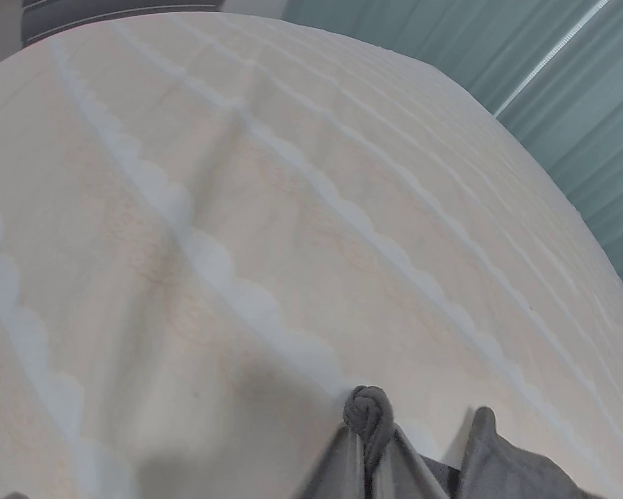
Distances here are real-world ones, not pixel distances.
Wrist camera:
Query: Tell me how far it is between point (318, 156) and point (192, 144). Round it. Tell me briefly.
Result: Somewhere around 8 cm.
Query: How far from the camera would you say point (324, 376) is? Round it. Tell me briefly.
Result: Roughly 9 cm.
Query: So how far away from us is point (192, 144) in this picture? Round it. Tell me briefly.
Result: About 14 cm.
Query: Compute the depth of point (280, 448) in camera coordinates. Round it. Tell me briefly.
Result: Roughly 7 cm from the viewpoint.
